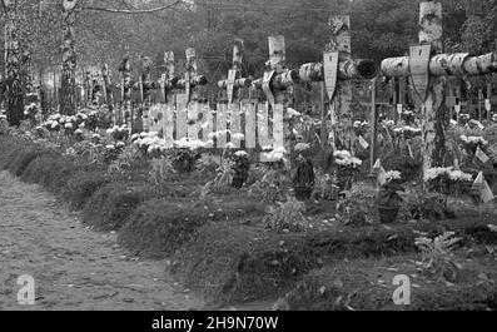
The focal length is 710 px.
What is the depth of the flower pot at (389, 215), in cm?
563.7
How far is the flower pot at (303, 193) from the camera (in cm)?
671.1
